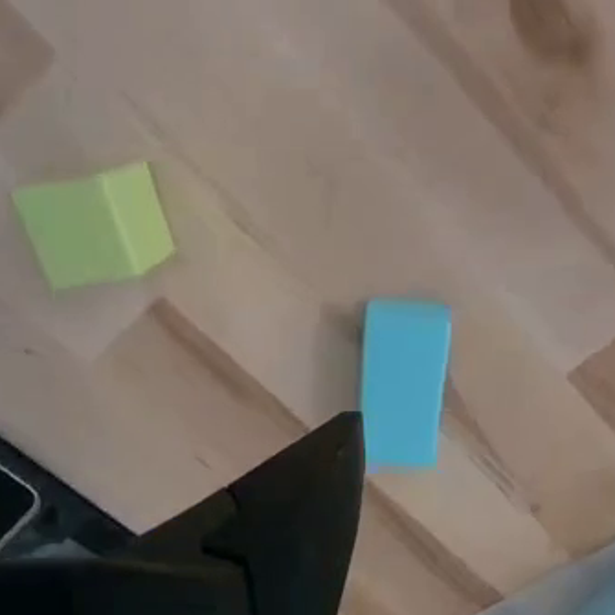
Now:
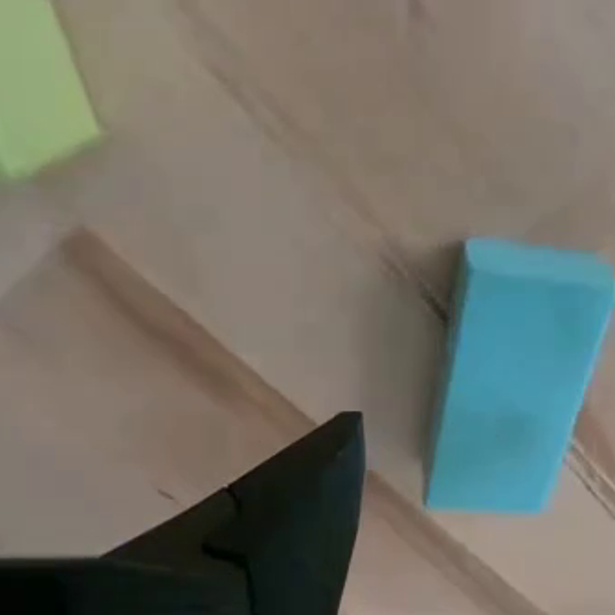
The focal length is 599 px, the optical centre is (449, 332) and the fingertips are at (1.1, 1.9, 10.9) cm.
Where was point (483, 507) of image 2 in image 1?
[390, 462]
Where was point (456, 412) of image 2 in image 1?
[369, 398]
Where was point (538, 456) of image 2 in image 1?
[418, 424]
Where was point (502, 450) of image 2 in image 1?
[395, 420]
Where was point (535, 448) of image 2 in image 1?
[415, 419]
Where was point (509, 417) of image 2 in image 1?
[401, 402]
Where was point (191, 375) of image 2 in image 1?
[218, 382]
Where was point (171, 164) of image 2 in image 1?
[210, 263]
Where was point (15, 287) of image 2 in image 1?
[124, 331]
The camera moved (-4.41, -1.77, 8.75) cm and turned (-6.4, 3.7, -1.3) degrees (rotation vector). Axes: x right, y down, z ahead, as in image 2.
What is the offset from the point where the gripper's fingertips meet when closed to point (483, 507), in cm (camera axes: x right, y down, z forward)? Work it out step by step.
Match in image 1: (390, 462)
Lens distortion: small
Corrected for the turn = (390, 462) rotated by (6.4, -3.7, 1.3) degrees = (350, 392)
Parallax in x = 350 - 483 = -133 px
Pixels from centre = 350 - 449 = -99 px
Depth = (focal length * move right - pixels from centre * move ahead) / parallax = (599 * (-4.41) - (-99) * 8.75) / (-133) = (-2641.59 - (-866.25)) / (-133) = -1775.34 / (-133) = 13.3 cm
Right of the camera = (x - centre x) * depth / focal length = (483 - 449) * 13.3 / 599 = 0.8 cm
Down from the camera = (y - centre y) * depth / focal length = (507 - 332) * 13.3 / 599 = 3.9 cm
From the fingertips = (right, down, depth) - fingertips = (0.8, 3.9, 13.3) - (1.1, 1.9, 10.9) = (-0.3, 2.0, 2.4) cm
Is that point where the fingertips would close? no
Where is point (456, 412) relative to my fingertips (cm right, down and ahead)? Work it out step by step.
Match in image 1: (369, 398)
Lens distortion: small
Corrected for the turn = (369, 398) rotated by (6.4, -3.7, 1.3) degrees = (329, 329)
Parallax in x = 329 - 456 = -127 px
Pixels from centre = 329 - 449 = -120 px
Depth = (focal length * move right - pixels from centre * move ahead) / parallax = (599 * (-4.41) - (-120) * 8.75) / (-127) = (-2641.59 - (-1050)) / (-127) = -1591.59 / (-127) = 12.5 cm
Right of the camera = (x - centre x) * depth / focal length = (456 - 449) * 12.5 / 599 = 0.1 cm
Down from the camera = (y - centre y) * depth / focal length = (412 - 332) * 12.5 / 599 = 1.7 cm
From the fingertips = (right, down, depth) - fingertips = (0.1, 1.7, 12.5) - (1.1, 1.9, 10.9) = (-1.0, -0.2, 1.6) cm
Is that point where the fingertips would close? no
